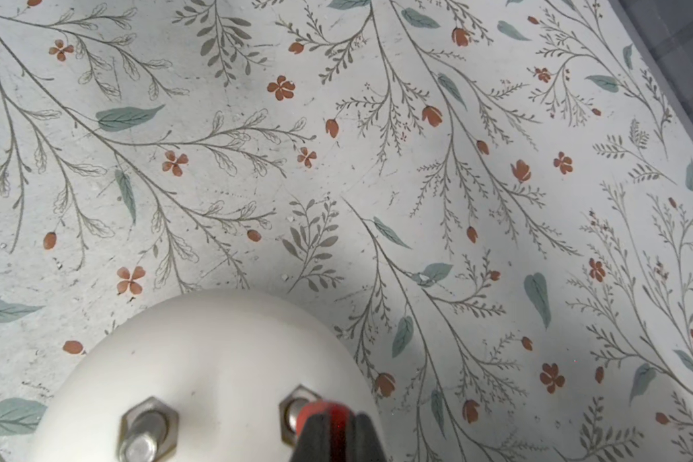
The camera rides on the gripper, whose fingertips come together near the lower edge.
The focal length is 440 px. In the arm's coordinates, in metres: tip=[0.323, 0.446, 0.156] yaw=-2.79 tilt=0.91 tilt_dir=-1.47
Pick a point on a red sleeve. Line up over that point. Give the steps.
Red sleeve: at (331, 412)
Going straight down, the gripper lands at: (254, 411)
Gap right in the picture ≈ -0.004 m
Gap up in the picture ≈ 0.005 m
Picture right, in the arm's axes = (cos(yaw), sin(yaw)) = (cos(-2.79), sin(-2.79)) = (-0.939, -0.344)
Picture up, in the arm's axes = (-sin(yaw), cos(yaw)) = (0.344, -0.939)
Move = gap right × picture right + gap up × picture up = -0.004 × (-0.939, -0.344) + 0.005 × (0.344, -0.939) = (0.005, -0.003) m
Goal = tip + move = (0.323, 0.446) + (0.005, -0.003) = (0.328, 0.443) m
Length of the move = √(0.005² + (-0.003)²) = 0.006 m
Lined up before the move (within 0.02 m)? 0.006 < 0.02, so yes
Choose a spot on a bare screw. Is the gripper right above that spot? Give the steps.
Bare screw: at (143, 441)
Going straight down, the gripper lands at: (254, 411)
Gap right in the picture ≈ -0.041 m
Gap up in the picture ≈ -0.002 m
Picture right, in the arm's axes = (cos(yaw), sin(yaw)) = (cos(-2.79), sin(-2.79)) = (-0.939, -0.344)
Picture up, in the arm's axes = (-sin(yaw), cos(yaw)) = (0.344, -0.939)
Move = gap right × picture right + gap up × picture up = -0.041 × (-0.939, -0.344) + (-0.002) × (0.344, -0.939) = (0.038, 0.016) m
Goal = tip + move = (0.323, 0.446) + (0.038, 0.016) = (0.361, 0.462) m
Length of the move = √(0.038² + 0.016²) = 0.041 m
Lined up (within 0.02 m)? 0.041 ≥ 0.02, so no
